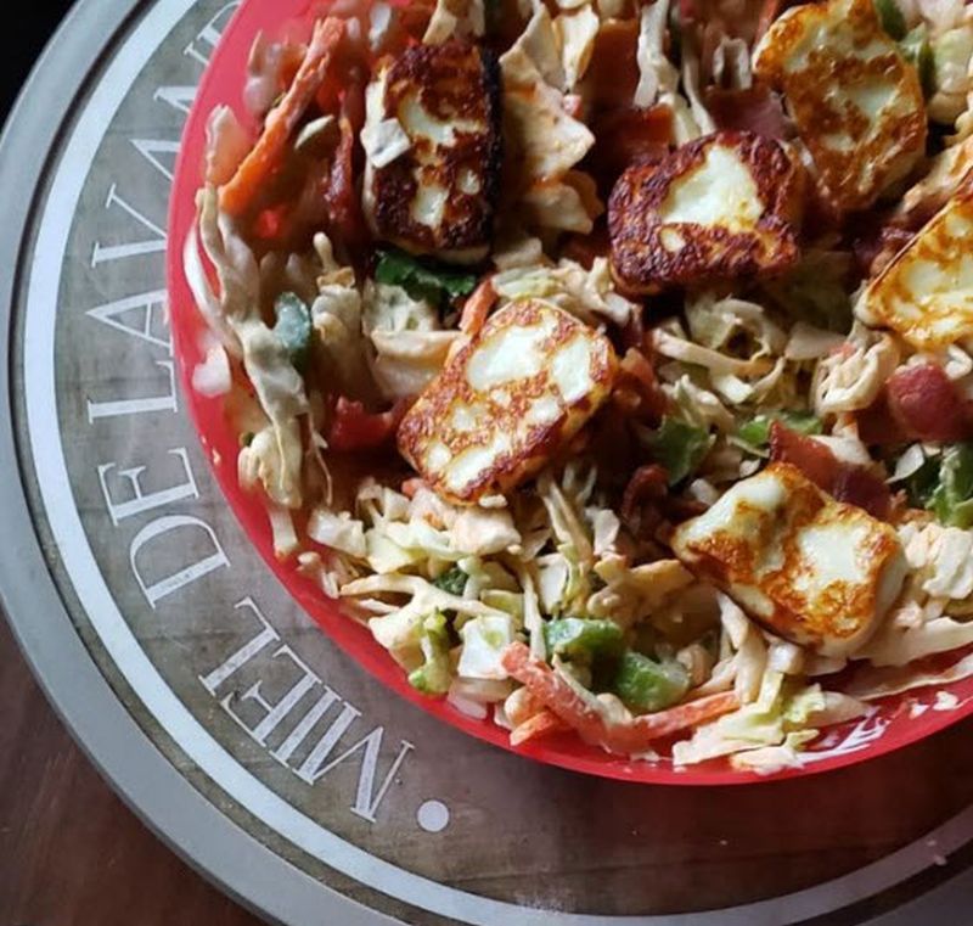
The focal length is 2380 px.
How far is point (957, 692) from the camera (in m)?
0.431
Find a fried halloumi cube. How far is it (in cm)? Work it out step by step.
Pixel: (797, 559)
Edge pixels: (702, 515), (892, 602)
Size in pixels = sqrt((892 - 702)^2 + (602 - 515)^2) = 209 px
Physical size: about 3.8 cm
Depth = focal length * physical size / size in pixels = 2380 * 3.8 / 209 = 43.3 cm
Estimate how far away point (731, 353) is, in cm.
46.5
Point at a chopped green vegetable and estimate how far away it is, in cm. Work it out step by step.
Pixel: (422, 278)
Edge pixels: (376, 265), (472, 291)
Size in pixels = sqrt((472 - 376)^2 + (291 - 265)^2) = 99 px
Physical size: about 2.0 cm
Depth = focal length * physical size / size in pixels = 2380 * 2.0 / 99 = 48.1 cm
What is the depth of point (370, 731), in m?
0.467
